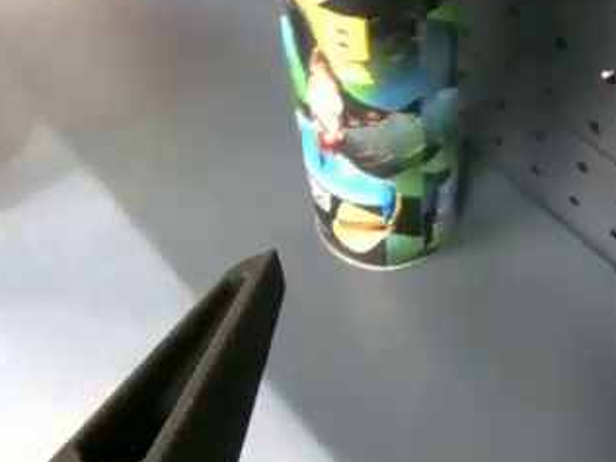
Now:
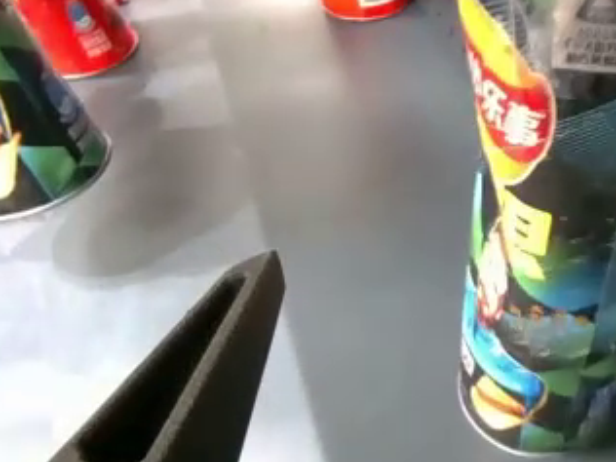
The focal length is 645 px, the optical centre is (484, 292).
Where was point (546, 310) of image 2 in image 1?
[381, 114]
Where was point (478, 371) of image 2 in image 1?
[334, 201]
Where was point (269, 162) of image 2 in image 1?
[42, 78]
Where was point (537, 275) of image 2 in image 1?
[365, 81]
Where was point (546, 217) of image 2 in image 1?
[360, 22]
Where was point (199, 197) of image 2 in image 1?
out of view
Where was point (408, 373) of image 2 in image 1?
[268, 237]
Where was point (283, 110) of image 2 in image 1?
[32, 19]
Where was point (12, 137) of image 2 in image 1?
out of view
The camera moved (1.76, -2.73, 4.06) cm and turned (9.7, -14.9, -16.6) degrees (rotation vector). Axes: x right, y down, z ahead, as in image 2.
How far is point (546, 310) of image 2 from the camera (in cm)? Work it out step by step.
Match in image 1: (381, 114)
Lens distortion: small
With the camera's turn undone = (381, 114) rotated by (-9.7, 14.9, 16.6) degrees = (586, 229)
Parallax in y = 229 − 310 = -81 px
Pixels from centre = 229 − 292 = -63 px
Depth = (focal length × move down − pixels from centre × move ahead) ÷ parallax = (645 × (-2.73) − (-63) × 4.06) ÷ (-81) = (-1760.85 − (-255.78)) ÷ (-81) = -1505.07 ÷ (-81) = 18.6 cm
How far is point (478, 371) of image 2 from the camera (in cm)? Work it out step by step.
Match in image 1: (334, 201)
Lens distortion: small
With the camera's turn undone = (334, 201) rotated by (-9.7, 14.9, 16.6) degrees = (519, 297)
Parallax in y = 297 − 371 = -74 px
Pixels from centre = 297 − 292 = 5 px
Depth = (focal length × move down − pixels from centre × move ahead) ÷ parallax = (645 × (-2.73) − 5 × 4.06) ÷ (-74) = (-1760.85 − 20.3) ÷ (-74) = -1781.15 ÷ (-74) = 24.1 cm
